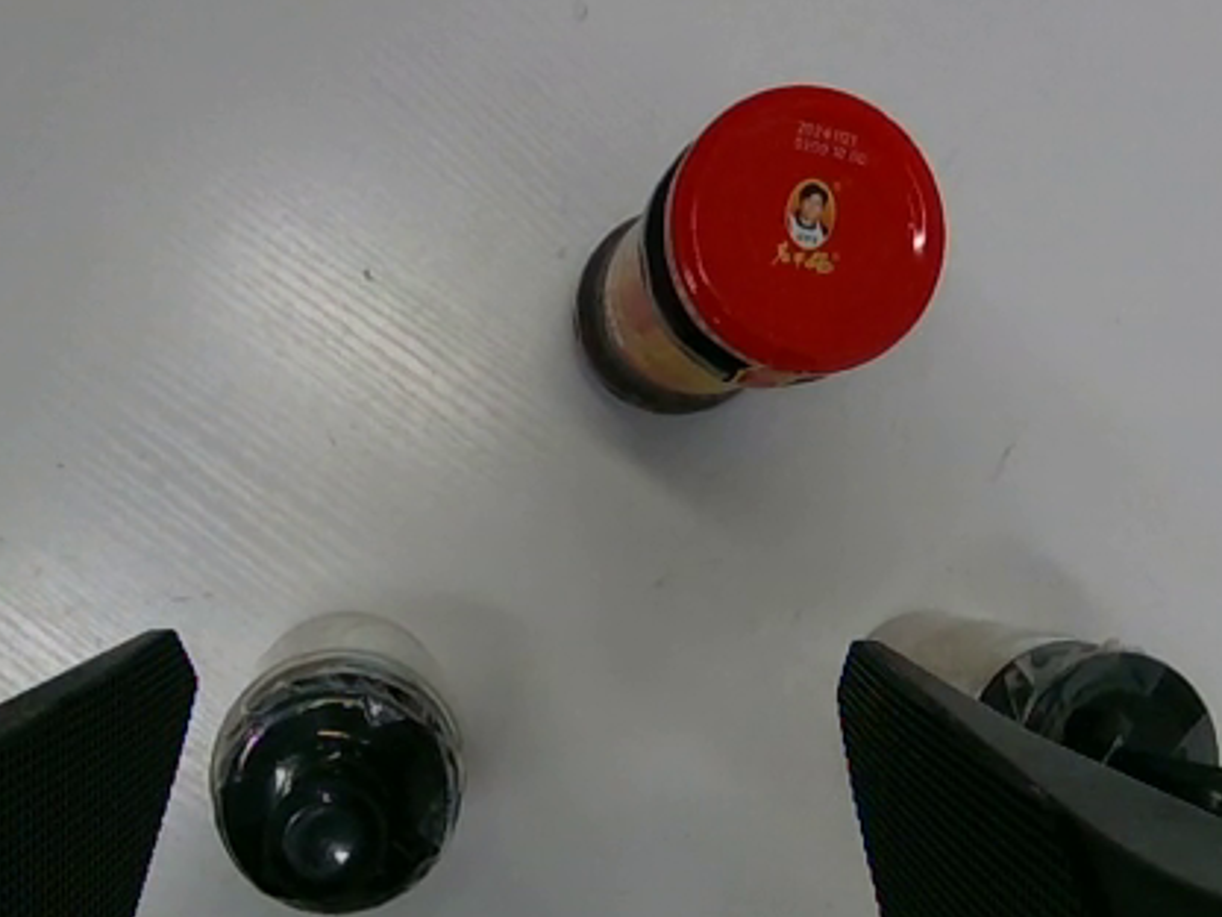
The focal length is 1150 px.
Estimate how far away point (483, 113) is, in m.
0.379
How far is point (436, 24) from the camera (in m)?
0.377
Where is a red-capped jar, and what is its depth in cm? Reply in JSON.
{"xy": [782, 254], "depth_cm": 25.9}
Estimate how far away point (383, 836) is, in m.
0.241
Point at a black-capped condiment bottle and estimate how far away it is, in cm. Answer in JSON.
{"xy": [339, 745], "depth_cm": 25.3}
